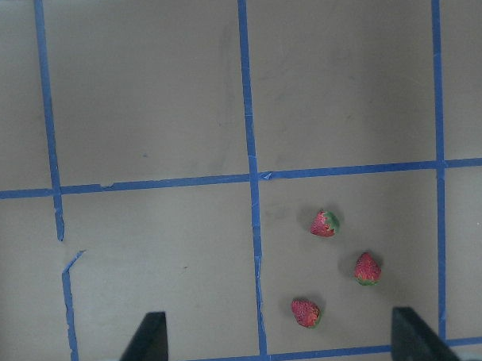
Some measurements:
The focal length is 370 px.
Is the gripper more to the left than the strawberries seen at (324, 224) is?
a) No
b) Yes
b

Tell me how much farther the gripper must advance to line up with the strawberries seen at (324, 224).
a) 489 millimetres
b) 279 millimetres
b

